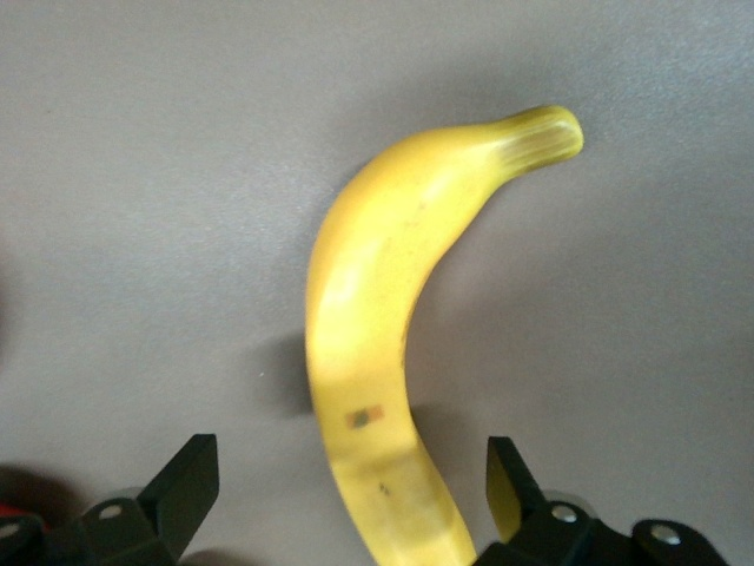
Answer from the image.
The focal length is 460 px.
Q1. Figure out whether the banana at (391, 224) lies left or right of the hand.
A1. right

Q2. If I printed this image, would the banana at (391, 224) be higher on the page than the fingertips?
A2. yes

